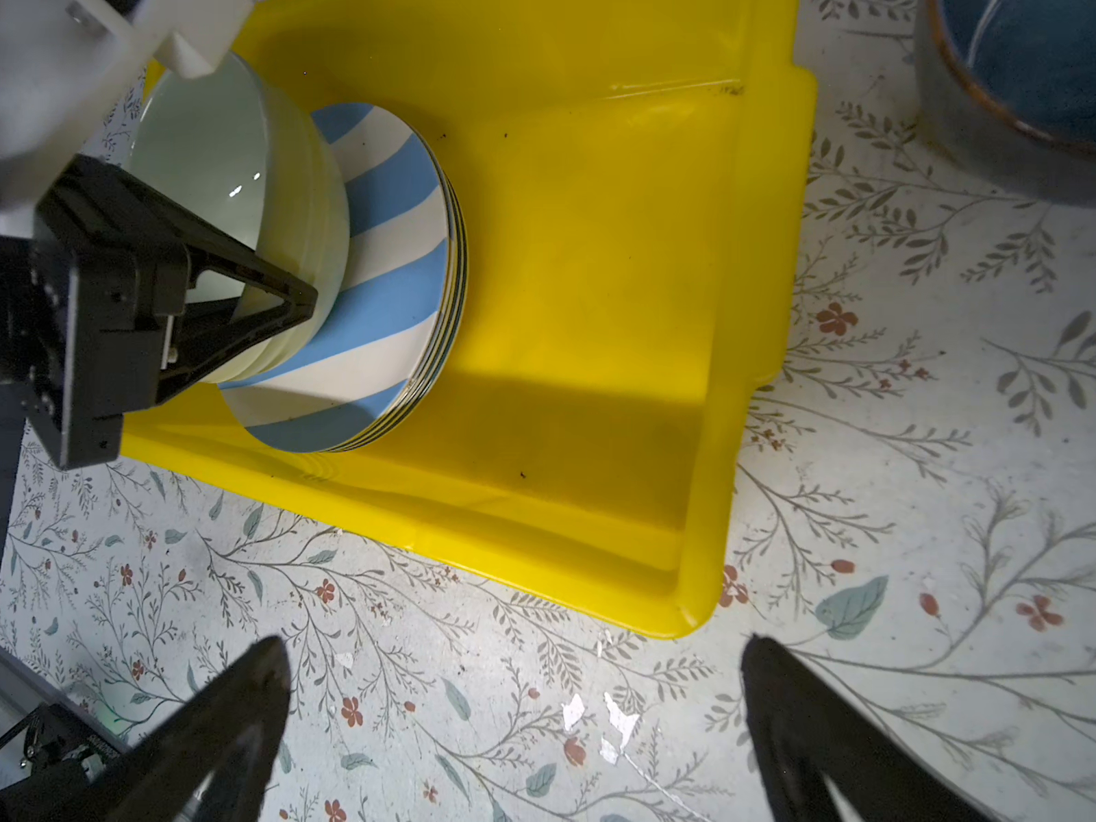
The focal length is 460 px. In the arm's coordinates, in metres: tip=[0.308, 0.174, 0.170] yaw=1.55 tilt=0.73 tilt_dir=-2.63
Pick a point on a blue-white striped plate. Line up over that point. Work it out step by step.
Blue-white striped plate: pixel (349, 386)
Going straight down, the gripper lands at: (592, 594)
Gap right in the image ~ -0.156 m
Gap up in the image ~ 0.083 m
Image right, in the arm's axes = (cos(yaw), sin(yaw)) = (cos(1.55), sin(1.55)) = (0.021, 1.000)
Image up, in the arm's axes = (-sin(yaw), cos(yaw)) = (-1.000, 0.021)
Move = gap right * image right + gap up * image up = -0.156 * (0.021, 1.000) + 0.083 * (-1.000, 0.021) = (-0.086, -0.154) m
Target = tip + move = (0.308, 0.174) + (-0.086, -0.154) = (0.222, 0.020) m
Length of the move = sqrt((-0.086)**2 + (-0.154)**2) = 0.176 m
Lined up to begin with (within 0.02 m)? 0.176 >= 0.02, so no
